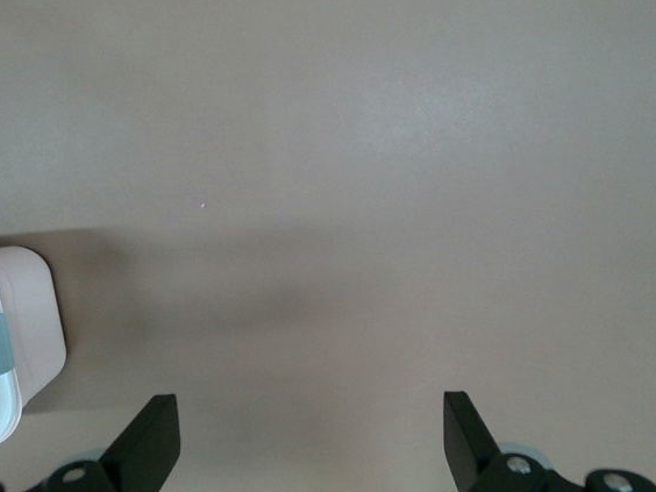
Measured from the camera, the spot at [450, 482] sits behind the spot at [597, 175] by 94mm.
From the viewpoint of this photo, the spot at [277, 83] is 576mm away.
The scene depth at the spot at [471, 221] is 597mm.
The spot at [450, 482] and the spot at [333, 373] sit about 248mm from each other.
The spot at [550, 66] and the spot at [597, 175] are 154mm apart.
The distance from the camera to the spot at [47, 240] is 628mm.
